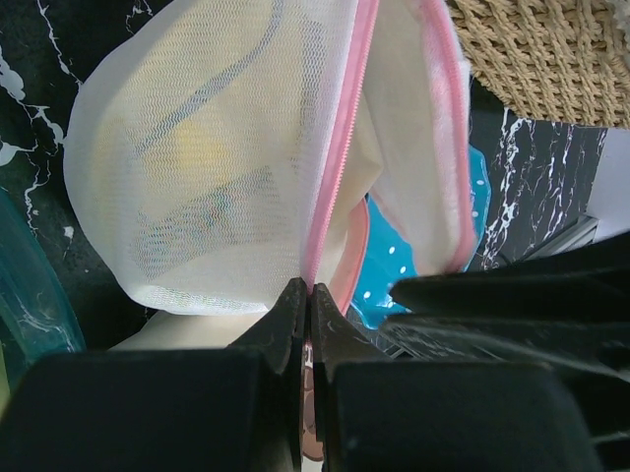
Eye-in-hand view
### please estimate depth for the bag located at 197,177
Its depth is about 6.7 inches.

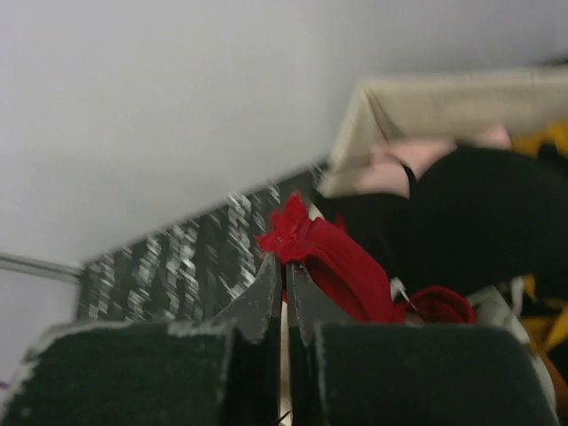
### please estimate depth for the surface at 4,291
Its depth is about 30.6 inches.

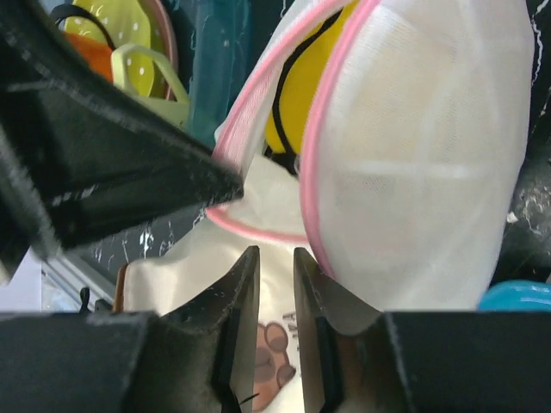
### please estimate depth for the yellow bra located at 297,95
Its depth is about 10.4 inches.

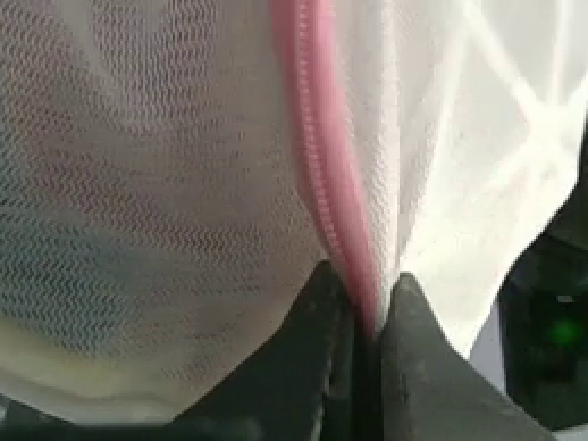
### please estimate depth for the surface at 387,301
Its depth is about 4.9 inches.

